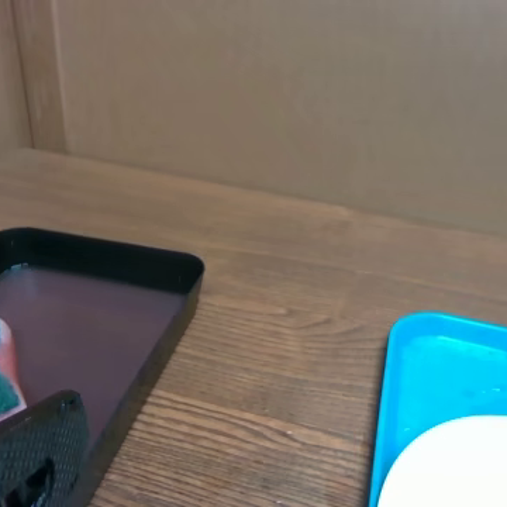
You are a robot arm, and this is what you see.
Break down the path from the hand to the white plate @ [464, 465] into its three gripper-frame parts. Measure in inches. Round it. Reply in plain English.

To get to the white plate @ [464, 465]: 4 in right, 7 in down and 5 in forward.

